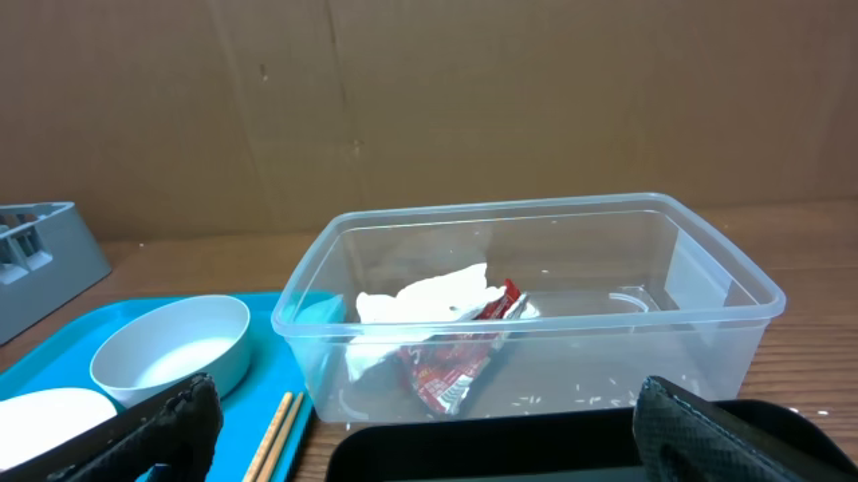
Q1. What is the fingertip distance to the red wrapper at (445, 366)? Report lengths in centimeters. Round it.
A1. The red wrapper at (445, 366) is 20 centimeters away.

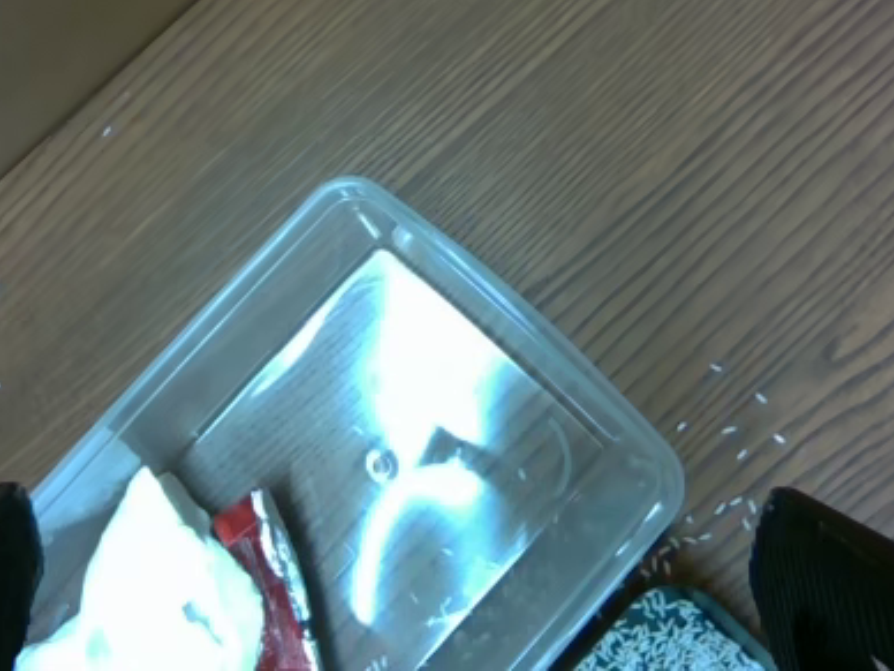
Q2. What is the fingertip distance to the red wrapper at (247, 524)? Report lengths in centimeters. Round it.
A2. The red wrapper at (247, 524) is 29 centimeters away.

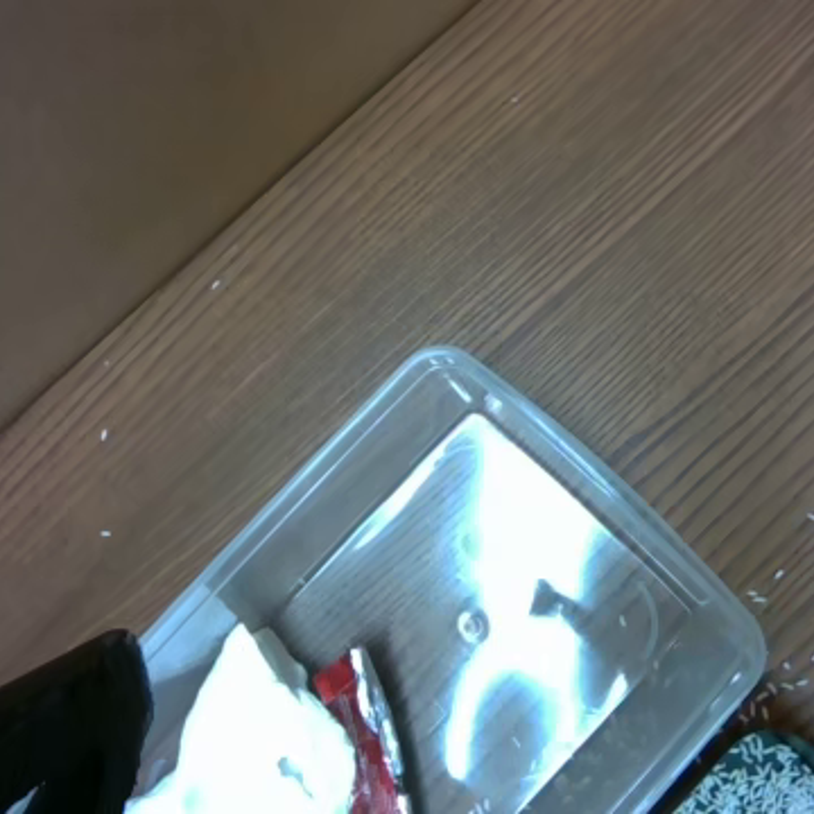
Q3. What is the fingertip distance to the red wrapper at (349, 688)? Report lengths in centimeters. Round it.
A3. The red wrapper at (349, 688) is 29 centimeters away.

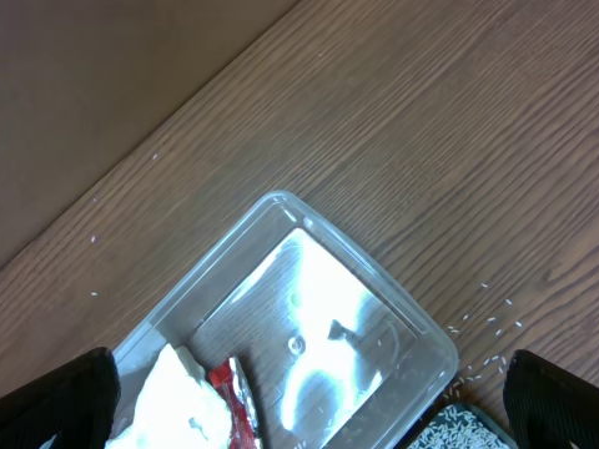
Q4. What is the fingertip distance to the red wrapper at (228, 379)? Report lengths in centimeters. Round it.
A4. The red wrapper at (228, 379) is 29 centimeters away.

